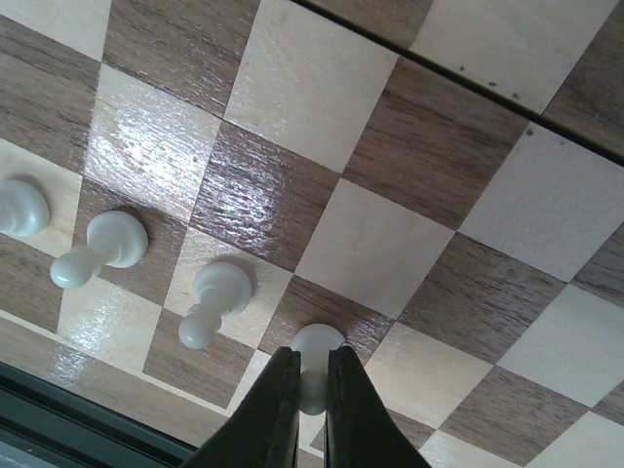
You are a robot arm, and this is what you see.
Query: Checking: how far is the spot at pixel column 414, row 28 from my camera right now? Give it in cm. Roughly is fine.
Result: ~8 centimetres
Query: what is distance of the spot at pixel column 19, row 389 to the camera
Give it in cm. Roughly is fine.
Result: ~18 centimetres
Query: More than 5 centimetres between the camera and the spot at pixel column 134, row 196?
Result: Yep
